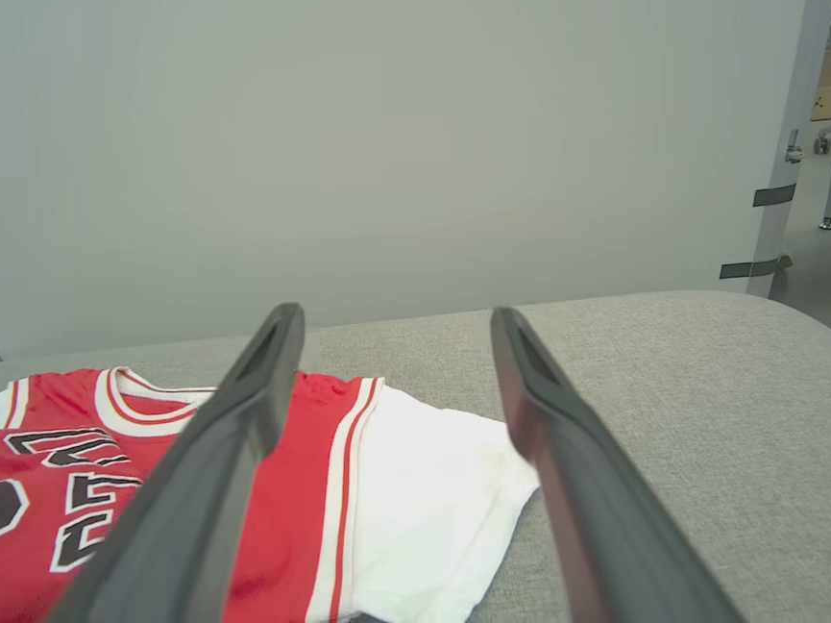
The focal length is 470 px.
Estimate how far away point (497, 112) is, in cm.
52.4
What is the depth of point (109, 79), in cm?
55.4
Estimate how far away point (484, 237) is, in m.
0.596
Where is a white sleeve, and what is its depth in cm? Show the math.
Position in the image: (447, 480)
Edge pixels: (358, 494), (509, 542)
Size in pixels = sqrt((509 - 358)^2 + (542 - 494)^2) = 158 px
True size: about 7.9 cm
Depth = focal length * true size / size in pixels = 470 * 7.9 / 158 = 23.5 cm
